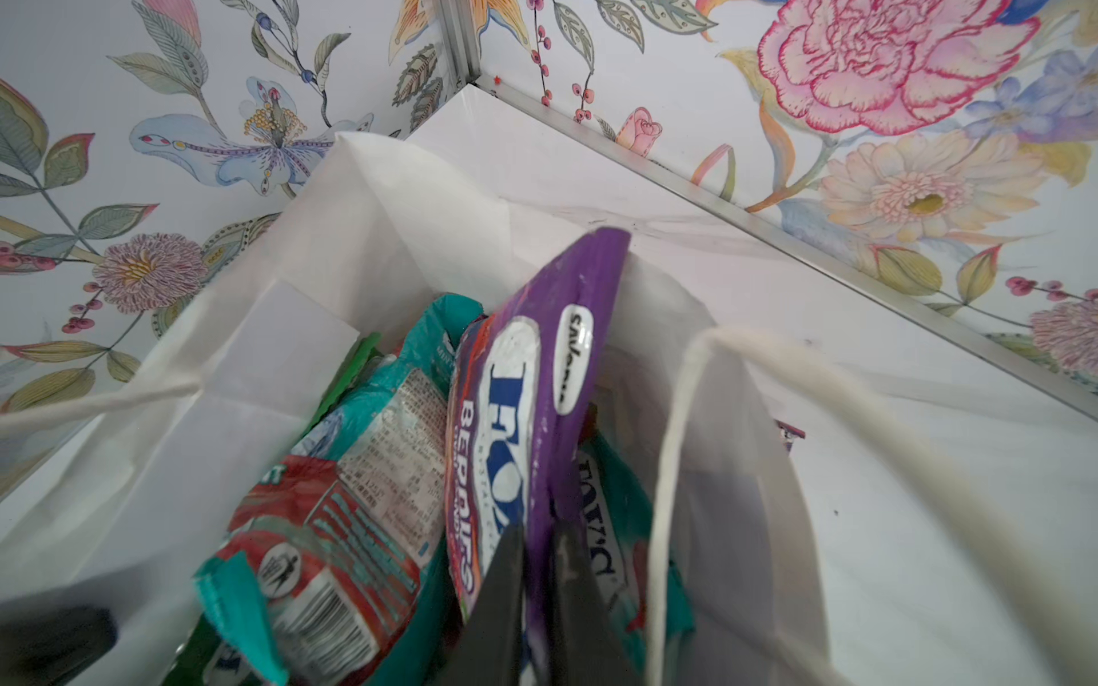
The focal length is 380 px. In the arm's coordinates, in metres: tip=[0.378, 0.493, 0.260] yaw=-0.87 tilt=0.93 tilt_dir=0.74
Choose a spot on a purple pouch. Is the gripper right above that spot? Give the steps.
Purple pouch: at (528, 353)
Where the gripper would land: (530, 543)
Offset right in the image ≈ -0.001 m
Offset up in the image ≈ 0.040 m
Image right, in the arm's axes = (cos(yaw), sin(yaw)) = (cos(-0.87), sin(-0.87)) = (0.645, -0.764)
Image up, in the arm's axes = (-sin(yaw), cos(yaw)) = (0.764, 0.645)
Move = offset right × image right + offset up × image up = -0.001 × (0.645, -0.764) + 0.040 × (0.764, 0.645) = (0.030, 0.027) m
Target = tip + move = (0.378, 0.493) + (0.030, 0.027) = (0.408, 0.520) m
Length of the move = √(0.030² + 0.027²) = 0.040 m
Lined up (within 0.02 m)? 0.040 ≥ 0.02, so no
